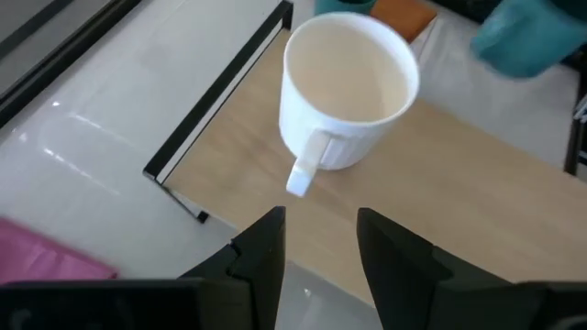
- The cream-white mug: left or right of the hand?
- Right.
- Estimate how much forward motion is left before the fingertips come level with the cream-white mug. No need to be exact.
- About 5 inches.
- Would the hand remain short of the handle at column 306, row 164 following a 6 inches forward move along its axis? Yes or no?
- No.
